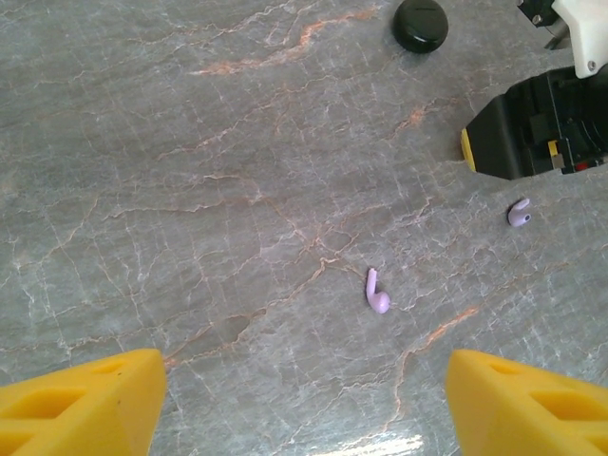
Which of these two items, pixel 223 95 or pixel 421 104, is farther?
pixel 421 104

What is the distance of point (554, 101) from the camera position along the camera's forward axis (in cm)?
22.4

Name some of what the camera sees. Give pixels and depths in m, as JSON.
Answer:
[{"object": "hooked lilac earbud", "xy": [379, 306], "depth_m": 0.270}]

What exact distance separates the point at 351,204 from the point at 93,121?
0.625 ft

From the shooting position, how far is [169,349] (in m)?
0.237

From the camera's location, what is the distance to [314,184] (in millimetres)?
283

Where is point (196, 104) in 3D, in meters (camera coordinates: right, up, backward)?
(-0.074, 0.089, -0.269)

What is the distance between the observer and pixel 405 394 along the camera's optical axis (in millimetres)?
274

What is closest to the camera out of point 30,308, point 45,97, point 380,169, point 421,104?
point 30,308

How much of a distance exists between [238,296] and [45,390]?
186 millimetres

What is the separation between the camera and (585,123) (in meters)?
0.229

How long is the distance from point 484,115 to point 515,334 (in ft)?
0.594

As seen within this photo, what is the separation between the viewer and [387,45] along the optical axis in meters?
0.324

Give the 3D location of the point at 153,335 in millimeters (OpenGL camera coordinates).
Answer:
(-93, -68, -236)

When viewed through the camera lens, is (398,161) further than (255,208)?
Yes

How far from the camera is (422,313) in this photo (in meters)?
0.289

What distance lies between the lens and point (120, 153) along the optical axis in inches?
9.80

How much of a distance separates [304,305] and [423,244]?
4.33 inches
